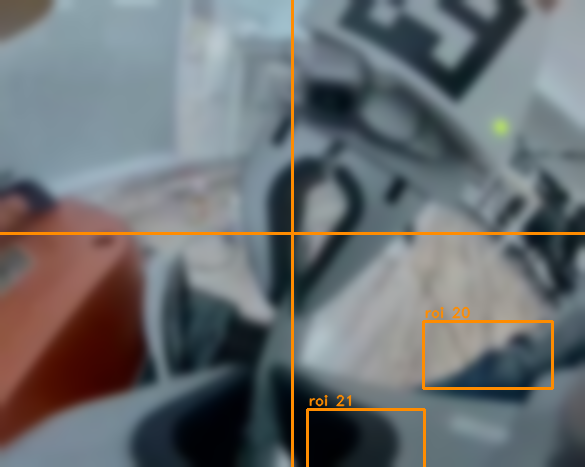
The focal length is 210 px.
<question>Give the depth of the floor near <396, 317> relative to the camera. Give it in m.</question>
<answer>The camera is 0.710 m from the floor near <396, 317>.</answer>
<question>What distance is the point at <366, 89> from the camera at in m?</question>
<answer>It's roughly 0.078 m from the lens.</answer>
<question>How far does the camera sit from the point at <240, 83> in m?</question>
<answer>It's roughly 1.108 m from the lens.</answer>
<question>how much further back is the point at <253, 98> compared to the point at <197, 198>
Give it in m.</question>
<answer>Something like 0.555 m.</answer>
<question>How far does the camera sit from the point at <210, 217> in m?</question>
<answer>Looks like 0.829 m.</answer>
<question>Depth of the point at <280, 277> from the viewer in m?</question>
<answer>Its depth is about 0.124 m.</answer>
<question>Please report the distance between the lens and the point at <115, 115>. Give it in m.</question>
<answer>Around 0.722 m.</answer>
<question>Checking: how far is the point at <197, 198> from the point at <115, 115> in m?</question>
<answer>Roughly 0.661 m.</answer>
